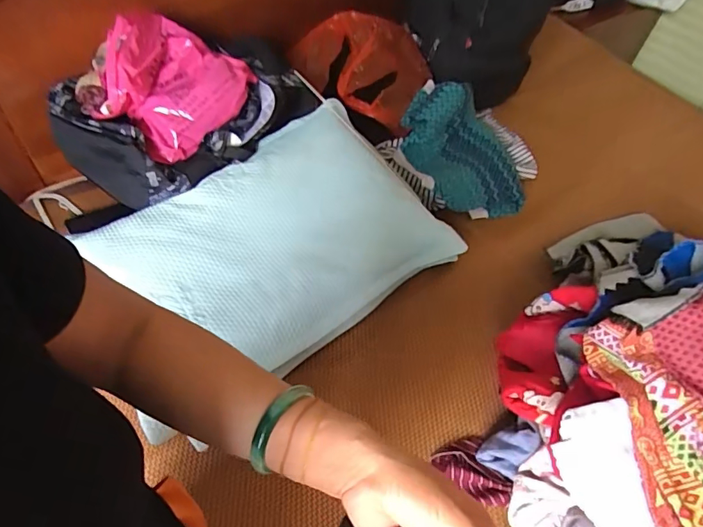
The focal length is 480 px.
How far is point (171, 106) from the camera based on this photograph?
1.016 meters

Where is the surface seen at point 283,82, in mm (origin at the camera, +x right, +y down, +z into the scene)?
(-163, -413, 1131)

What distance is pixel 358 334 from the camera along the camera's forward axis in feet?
3.282

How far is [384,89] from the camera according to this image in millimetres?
1243

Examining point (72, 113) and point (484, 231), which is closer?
point (72, 113)

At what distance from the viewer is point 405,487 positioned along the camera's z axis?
0.961 ft

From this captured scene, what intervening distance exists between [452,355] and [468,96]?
2.359 ft

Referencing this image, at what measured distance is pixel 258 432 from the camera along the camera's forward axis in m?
0.328

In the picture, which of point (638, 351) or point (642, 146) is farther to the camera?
point (642, 146)

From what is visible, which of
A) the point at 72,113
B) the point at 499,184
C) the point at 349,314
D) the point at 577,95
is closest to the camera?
the point at 349,314

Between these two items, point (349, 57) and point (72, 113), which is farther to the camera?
point (349, 57)

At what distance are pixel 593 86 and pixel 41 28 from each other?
143.8cm

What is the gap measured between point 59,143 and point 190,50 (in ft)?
1.165

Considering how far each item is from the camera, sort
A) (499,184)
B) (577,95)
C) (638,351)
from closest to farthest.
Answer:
(638,351)
(499,184)
(577,95)

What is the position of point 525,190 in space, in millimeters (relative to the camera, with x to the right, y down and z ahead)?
(428, -176, 1283)

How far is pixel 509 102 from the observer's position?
147.3 cm

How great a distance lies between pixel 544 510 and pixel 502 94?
44.42 inches

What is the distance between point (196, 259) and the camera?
2.845 ft

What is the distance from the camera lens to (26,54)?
119.6 cm

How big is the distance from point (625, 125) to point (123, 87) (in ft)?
3.893

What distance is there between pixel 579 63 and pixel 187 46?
3.244 feet

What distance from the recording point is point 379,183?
3.374ft

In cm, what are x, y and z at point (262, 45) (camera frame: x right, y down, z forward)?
(-22.3, -52.3, 118.4)
